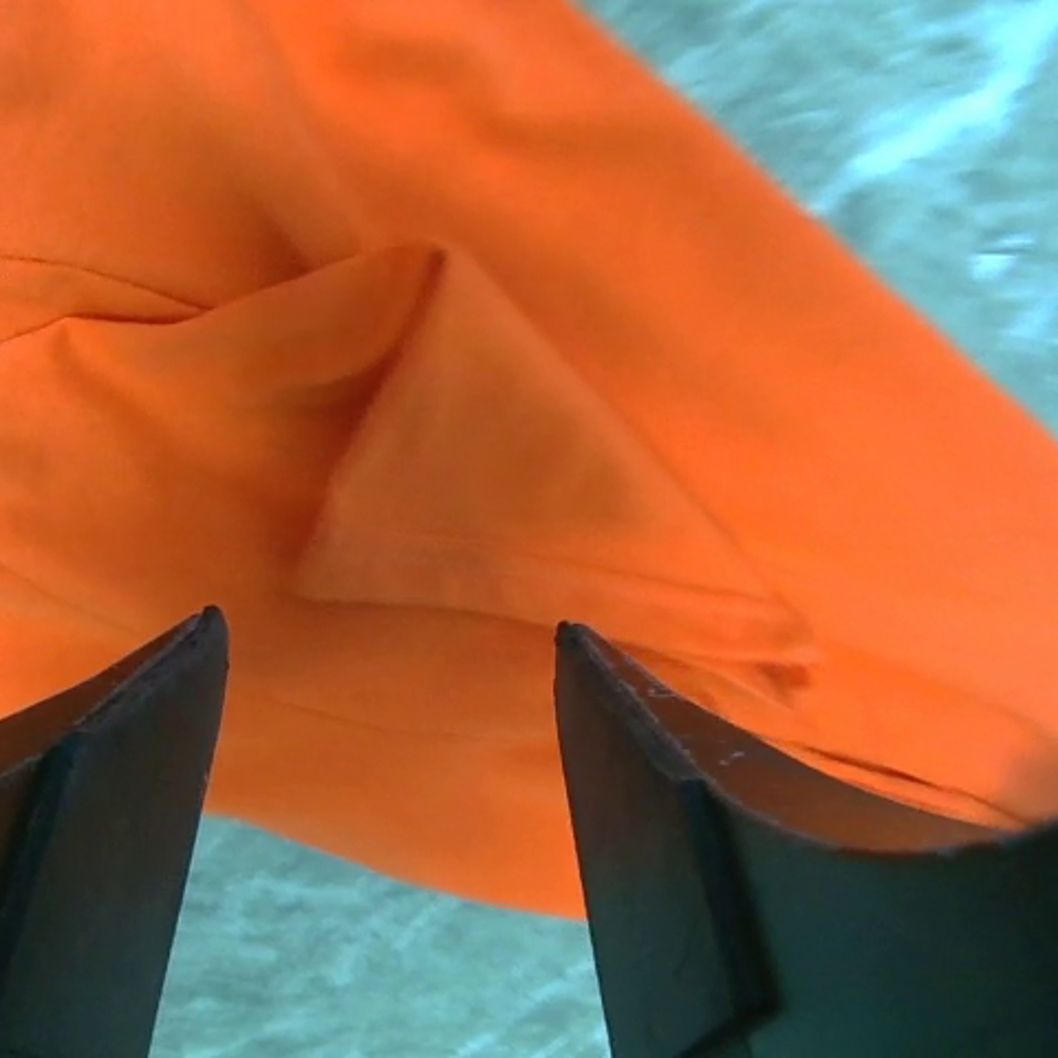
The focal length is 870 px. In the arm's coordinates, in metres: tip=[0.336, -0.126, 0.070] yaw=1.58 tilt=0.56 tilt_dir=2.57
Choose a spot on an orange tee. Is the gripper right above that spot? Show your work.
Orange tee: pixel (378, 329)
Spot straight below the gripper: (332, 540)
Gap right in the picture: about 0.010 m
Gap up in the picture: about 0.044 m
Picture right, in the arm's axes = (cos(yaw), sin(yaw)) = (cos(1.58), sin(1.58)) = (-0.009, 1.000)
Picture up, in the arm's axes = (-sin(yaw), cos(yaw)) = (-1.000, -0.009)
Move = gap right * picture right + gap up * picture up = 0.010 * (-0.009, 1.000) + 0.044 * (-1.000, -0.009) = (-0.044, 0.010) m
Goal = tip + move = (0.336, -0.126) + (-0.044, 0.010) = (0.292, -0.116) m
Distance to move = sqrt((-0.044)^2 + 0.010^2) = 0.045 m
Lined up (within 0.02 m)? 0.045 >= 0.02, so no
